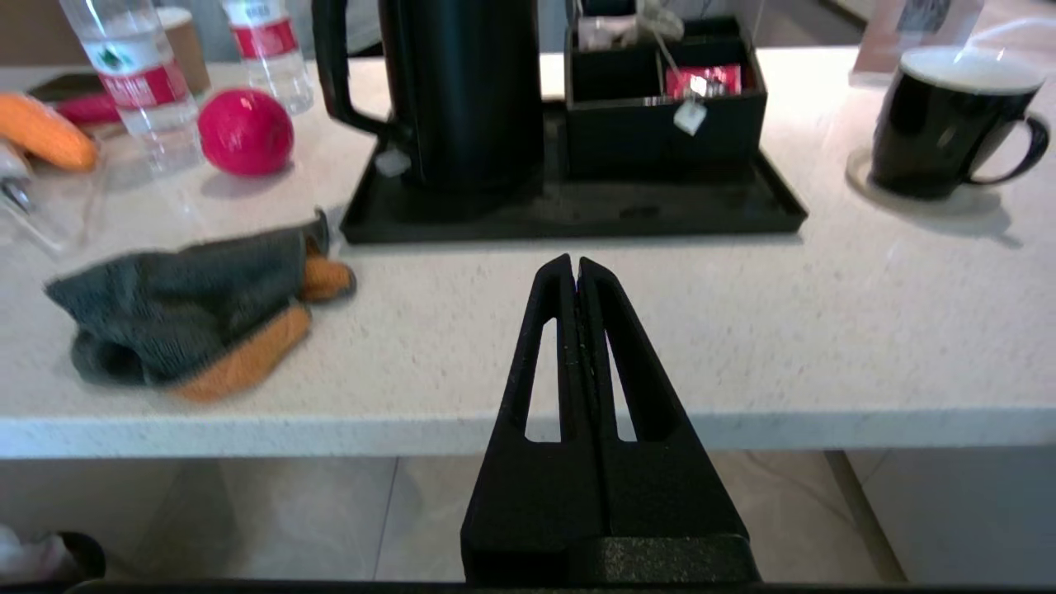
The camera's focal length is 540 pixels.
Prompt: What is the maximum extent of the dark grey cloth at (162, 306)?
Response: 14.4 centimetres

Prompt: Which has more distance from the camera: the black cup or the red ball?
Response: the red ball

